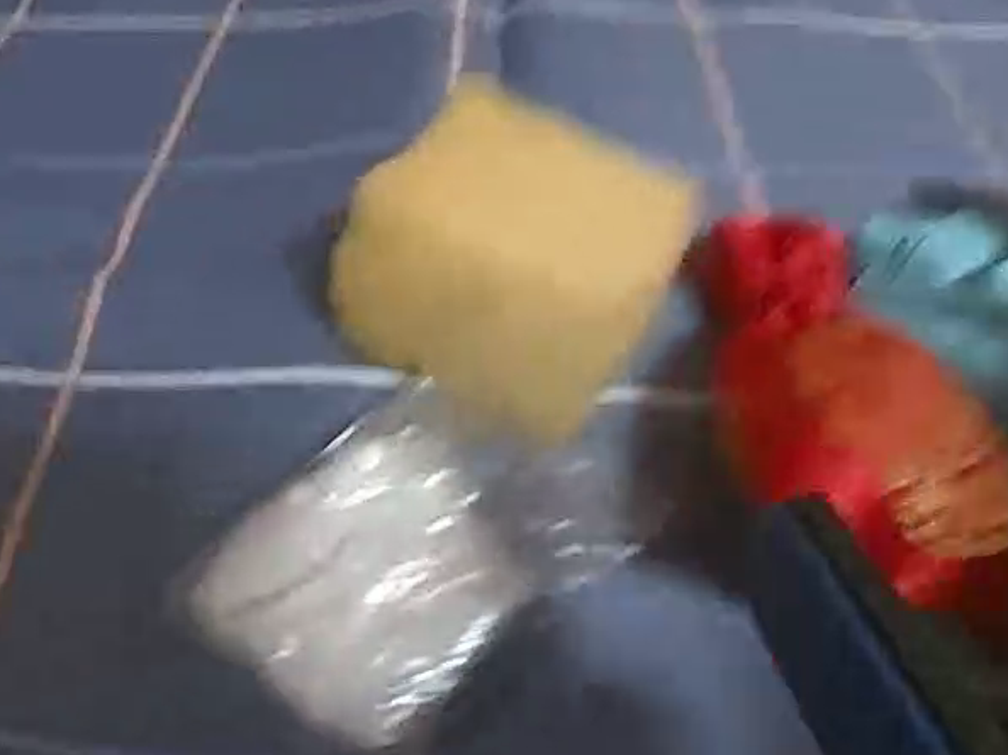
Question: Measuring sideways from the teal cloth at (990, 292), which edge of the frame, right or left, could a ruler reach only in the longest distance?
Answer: left

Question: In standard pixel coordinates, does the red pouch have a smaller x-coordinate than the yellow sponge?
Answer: no

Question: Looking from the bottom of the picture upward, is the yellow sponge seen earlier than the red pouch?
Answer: no

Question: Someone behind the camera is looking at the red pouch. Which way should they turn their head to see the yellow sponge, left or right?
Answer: left

